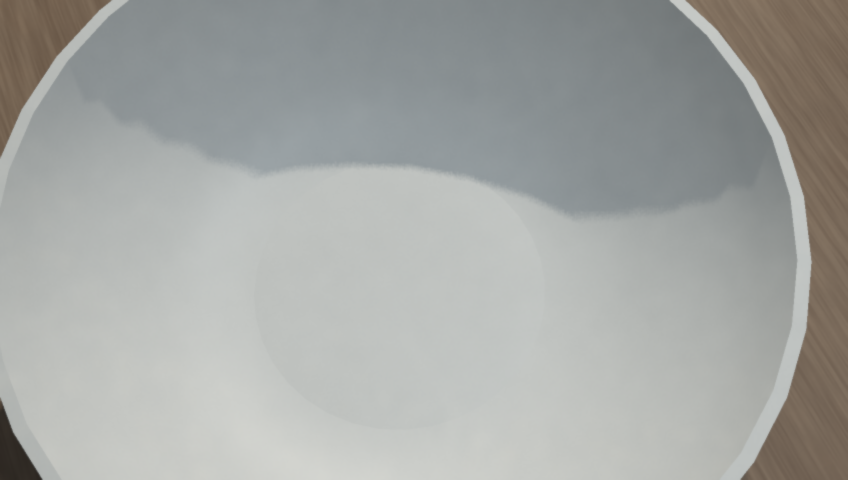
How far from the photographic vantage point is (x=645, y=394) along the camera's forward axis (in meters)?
0.256

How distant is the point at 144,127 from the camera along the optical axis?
10.96 inches

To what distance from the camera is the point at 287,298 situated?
0.916ft

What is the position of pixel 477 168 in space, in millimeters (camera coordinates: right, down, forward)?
(14, -19, 295)

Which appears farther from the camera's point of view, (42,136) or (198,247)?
(198,247)

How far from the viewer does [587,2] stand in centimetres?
28.1

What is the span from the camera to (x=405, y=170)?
0.967 ft

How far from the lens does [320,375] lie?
27.1cm

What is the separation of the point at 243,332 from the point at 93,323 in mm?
37

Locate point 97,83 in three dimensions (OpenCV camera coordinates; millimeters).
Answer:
(-80, -39, 268)

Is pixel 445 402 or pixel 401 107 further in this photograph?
pixel 401 107

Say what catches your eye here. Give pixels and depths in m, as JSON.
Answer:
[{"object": "bowl", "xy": [398, 245], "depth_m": 0.285}]

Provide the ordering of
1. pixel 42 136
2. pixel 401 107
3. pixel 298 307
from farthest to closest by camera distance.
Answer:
pixel 401 107, pixel 298 307, pixel 42 136

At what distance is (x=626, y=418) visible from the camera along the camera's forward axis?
0.254 metres

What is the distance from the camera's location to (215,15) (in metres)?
0.283

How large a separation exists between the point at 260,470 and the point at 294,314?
4.2 cm

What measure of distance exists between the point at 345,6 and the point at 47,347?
0.389 ft

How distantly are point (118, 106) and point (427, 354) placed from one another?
0.099 metres
